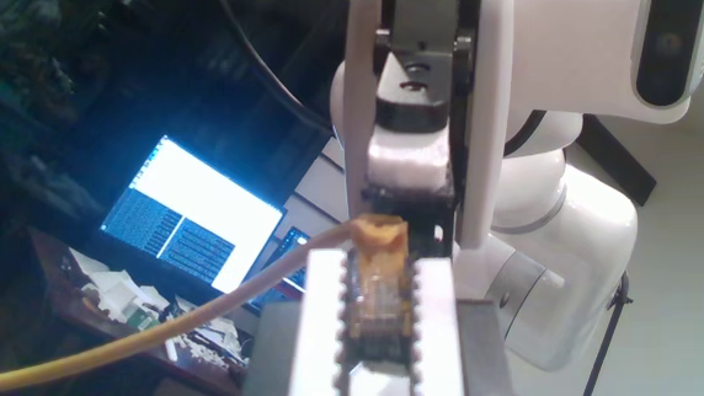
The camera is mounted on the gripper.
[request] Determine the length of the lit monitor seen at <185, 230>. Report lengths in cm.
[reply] It comes to about 42.1 cm.
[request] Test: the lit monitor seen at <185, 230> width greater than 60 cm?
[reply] no
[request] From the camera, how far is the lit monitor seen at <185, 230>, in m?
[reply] The camera is 2.170 m from the lit monitor seen at <185, 230>.
